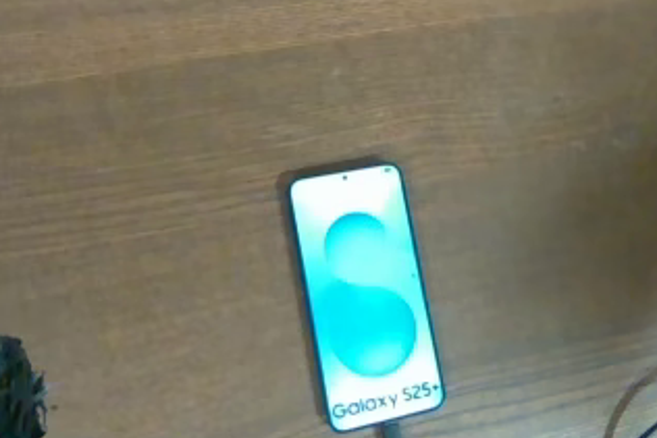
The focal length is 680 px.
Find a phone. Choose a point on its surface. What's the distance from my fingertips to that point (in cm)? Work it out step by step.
Where the fingertips would meet: pixel (359, 382), depth ≈ 9.5 cm
Phone: pixel (375, 345), depth ≈ 42.0 cm
Forward = object depth - fingertip depth = 42.0 - 9.5 = 32.5 cm
Right of the fingertips ≈ 0.7 cm
Down from the fingertips ≈ 9.2 cm
Straight-line distance = √(forward² + right² + down²) = √(32.5² + 0.7² + 9.2²) = 33.8 cm
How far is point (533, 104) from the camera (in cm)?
48.5
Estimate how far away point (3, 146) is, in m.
0.403
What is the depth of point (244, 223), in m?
0.426
